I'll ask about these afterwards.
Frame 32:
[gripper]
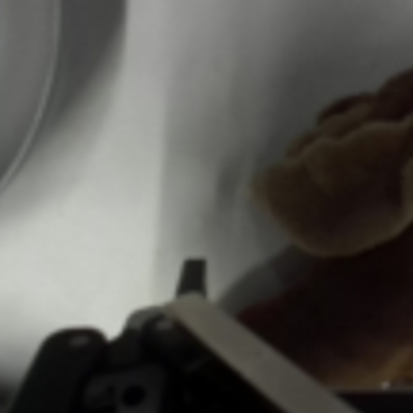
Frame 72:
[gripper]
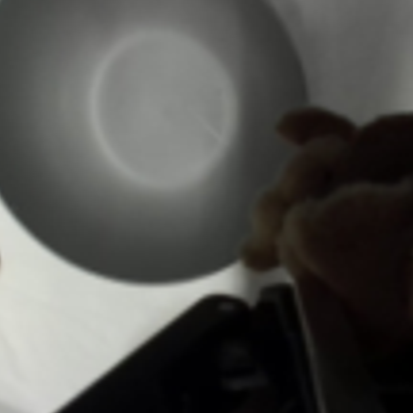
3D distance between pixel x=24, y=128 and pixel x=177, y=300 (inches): 6
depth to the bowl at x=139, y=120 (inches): 12
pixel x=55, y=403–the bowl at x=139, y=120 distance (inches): 9
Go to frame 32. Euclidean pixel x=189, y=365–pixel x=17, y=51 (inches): 6
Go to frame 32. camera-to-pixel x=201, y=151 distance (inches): 8
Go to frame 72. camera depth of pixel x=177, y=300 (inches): 13
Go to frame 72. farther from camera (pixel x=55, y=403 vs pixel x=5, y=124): pixel x=55, y=403
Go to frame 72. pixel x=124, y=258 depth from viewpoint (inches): 11
